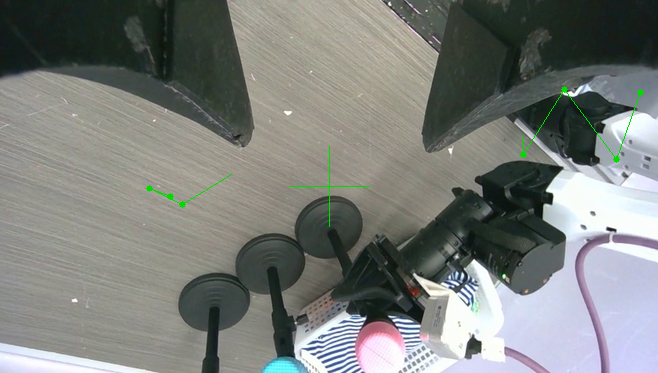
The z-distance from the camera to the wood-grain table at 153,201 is 464 millimeters.
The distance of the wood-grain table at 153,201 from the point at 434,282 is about 382 millimeters.
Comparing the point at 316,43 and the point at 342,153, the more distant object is the point at 342,153.
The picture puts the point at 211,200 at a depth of 486 millimeters.
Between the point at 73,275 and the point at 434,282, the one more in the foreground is the point at 434,282.
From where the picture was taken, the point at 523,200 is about 351 millimeters away.
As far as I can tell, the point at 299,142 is 486 millimeters from the camera.
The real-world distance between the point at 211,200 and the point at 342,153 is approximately 205 millimeters.
